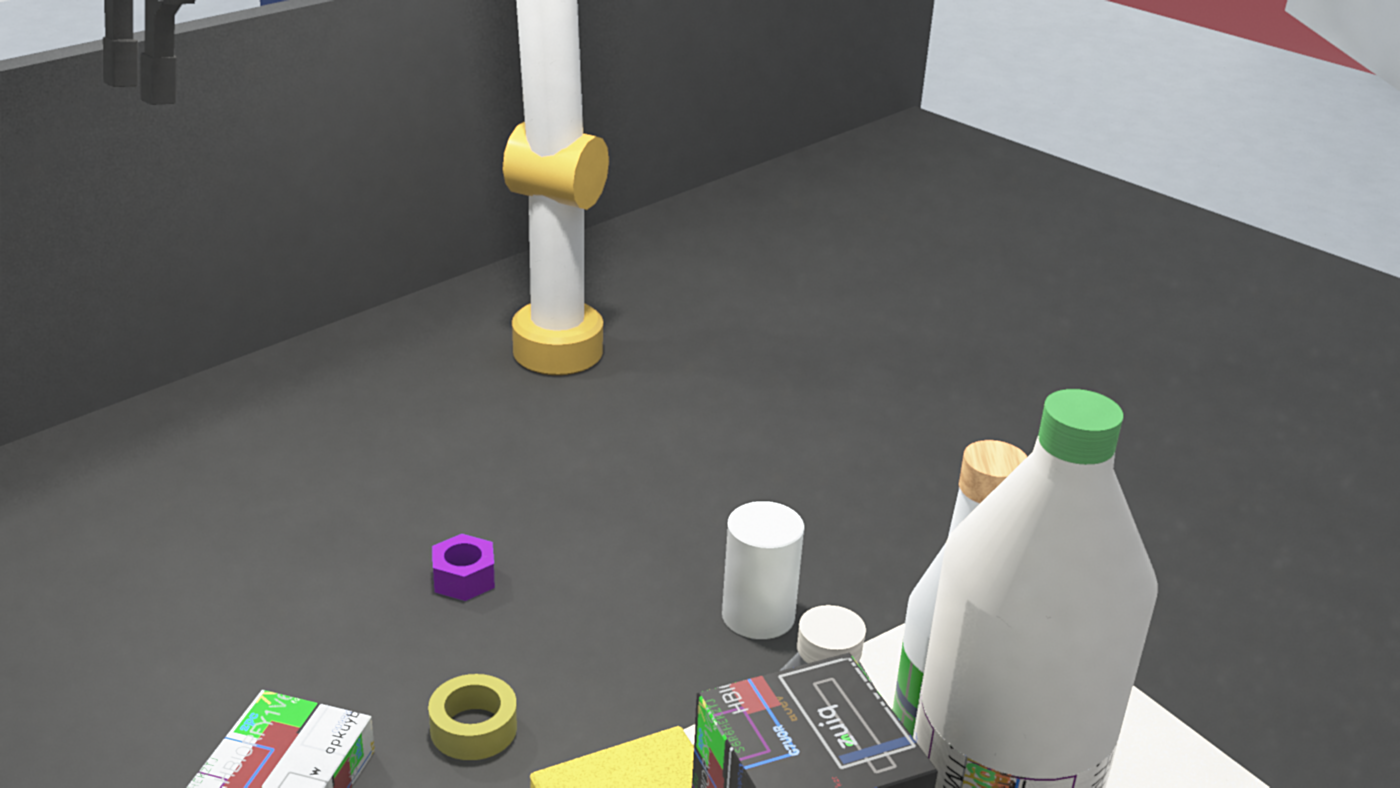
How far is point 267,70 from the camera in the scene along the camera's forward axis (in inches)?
43.07

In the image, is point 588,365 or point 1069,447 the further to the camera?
point 588,365

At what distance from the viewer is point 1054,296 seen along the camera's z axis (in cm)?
133.3

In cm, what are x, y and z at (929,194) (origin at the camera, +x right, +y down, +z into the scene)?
(23.7, -20.6, 151.5)

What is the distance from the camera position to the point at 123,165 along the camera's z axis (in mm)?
1041

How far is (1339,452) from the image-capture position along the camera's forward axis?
1131 mm

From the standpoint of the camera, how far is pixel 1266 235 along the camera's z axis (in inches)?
57.70

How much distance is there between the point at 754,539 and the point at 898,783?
0.335 m

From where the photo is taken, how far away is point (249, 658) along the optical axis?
0.884m

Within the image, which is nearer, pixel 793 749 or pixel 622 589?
pixel 793 749

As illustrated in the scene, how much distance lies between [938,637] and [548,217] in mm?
588

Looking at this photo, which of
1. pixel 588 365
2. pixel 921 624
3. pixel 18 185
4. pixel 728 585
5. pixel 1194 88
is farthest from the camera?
pixel 1194 88

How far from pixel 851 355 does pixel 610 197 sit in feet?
1.073

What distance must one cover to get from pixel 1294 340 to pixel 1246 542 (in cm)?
32.6

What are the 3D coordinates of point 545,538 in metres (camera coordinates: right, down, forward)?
(-0.105, 0.098, 0.996)

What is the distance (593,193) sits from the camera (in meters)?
1.119

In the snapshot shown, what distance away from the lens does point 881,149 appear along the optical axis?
1613 millimetres
